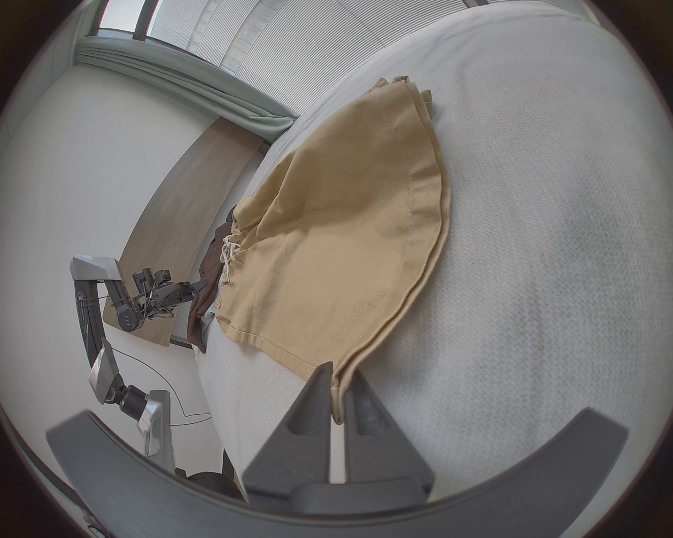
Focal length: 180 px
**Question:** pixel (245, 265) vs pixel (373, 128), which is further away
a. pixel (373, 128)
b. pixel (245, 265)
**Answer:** b. pixel (245, 265)

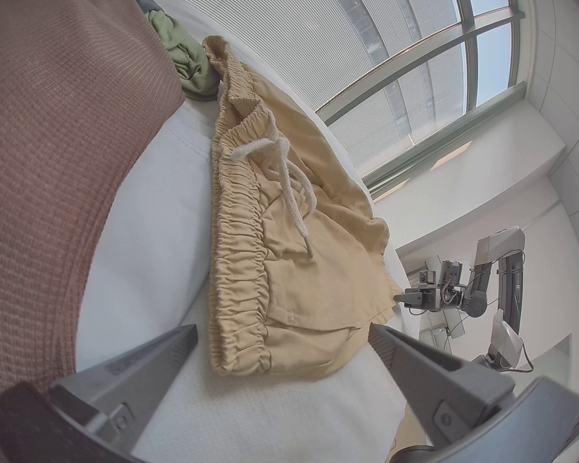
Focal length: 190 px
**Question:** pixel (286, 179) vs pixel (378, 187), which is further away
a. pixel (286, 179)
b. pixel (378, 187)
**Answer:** b. pixel (378, 187)

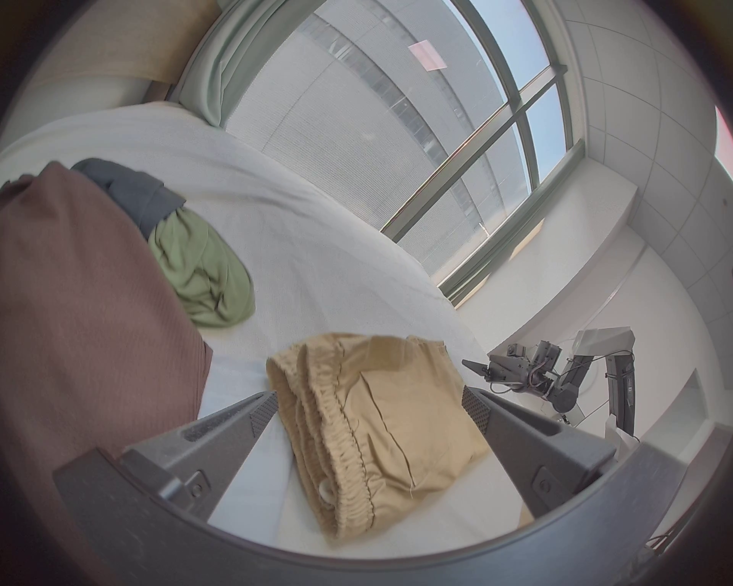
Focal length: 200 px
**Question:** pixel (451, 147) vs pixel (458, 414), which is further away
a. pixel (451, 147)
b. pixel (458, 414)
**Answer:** a. pixel (451, 147)

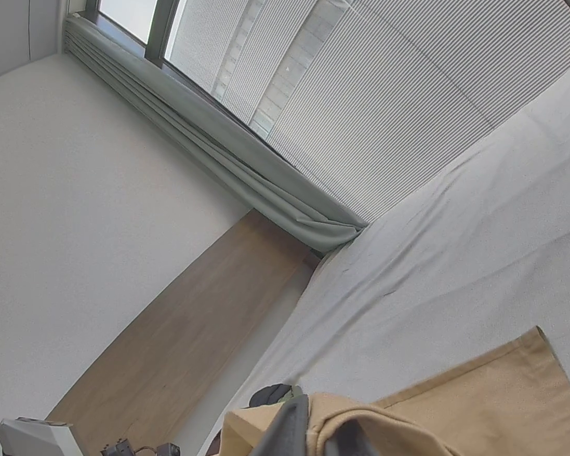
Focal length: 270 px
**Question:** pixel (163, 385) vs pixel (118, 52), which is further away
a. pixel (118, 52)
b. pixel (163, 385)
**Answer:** a. pixel (118, 52)

